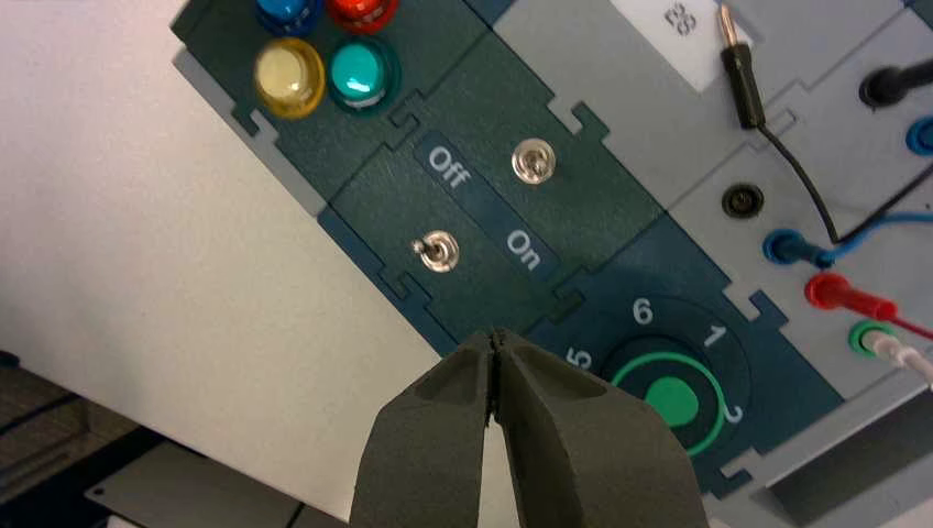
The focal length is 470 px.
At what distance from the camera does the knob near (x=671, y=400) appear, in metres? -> 0.170
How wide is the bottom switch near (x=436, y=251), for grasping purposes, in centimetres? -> 1.7
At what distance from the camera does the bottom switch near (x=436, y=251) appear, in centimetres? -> 20.1
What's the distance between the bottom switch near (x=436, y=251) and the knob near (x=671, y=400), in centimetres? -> 10.8
